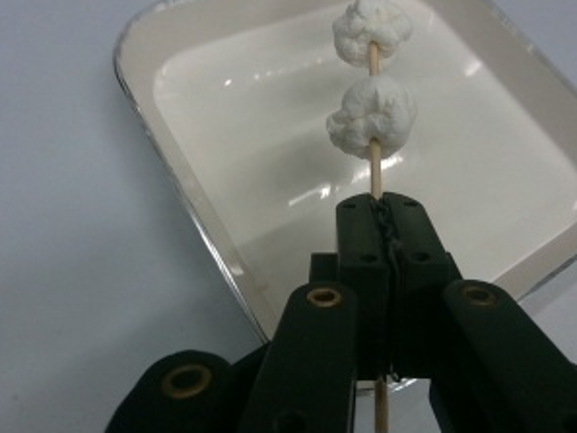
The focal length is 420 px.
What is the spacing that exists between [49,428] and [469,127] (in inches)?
6.60

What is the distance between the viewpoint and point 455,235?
141mm

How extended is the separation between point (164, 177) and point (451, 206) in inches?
3.95

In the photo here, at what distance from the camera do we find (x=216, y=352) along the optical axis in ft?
0.41

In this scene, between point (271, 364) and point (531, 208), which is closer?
point (271, 364)

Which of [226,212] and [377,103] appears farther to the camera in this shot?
[226,212]

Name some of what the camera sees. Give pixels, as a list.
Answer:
- skewer (372, 70)

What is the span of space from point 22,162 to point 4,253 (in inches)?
1.23

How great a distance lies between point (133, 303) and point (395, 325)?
0.08 meters

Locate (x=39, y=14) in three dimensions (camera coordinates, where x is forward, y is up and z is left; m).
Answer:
(0.171, 0.078, 0.095)

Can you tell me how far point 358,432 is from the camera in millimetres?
115

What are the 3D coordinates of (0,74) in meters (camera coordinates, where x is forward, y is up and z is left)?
(0.158, 0.050, 0.100)

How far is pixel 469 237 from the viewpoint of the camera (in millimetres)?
141

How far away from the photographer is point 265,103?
0.524ft

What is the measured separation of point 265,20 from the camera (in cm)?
17.3

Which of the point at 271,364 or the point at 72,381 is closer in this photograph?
the point at 271,364

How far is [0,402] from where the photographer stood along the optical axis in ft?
0.38

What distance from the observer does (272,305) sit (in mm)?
127
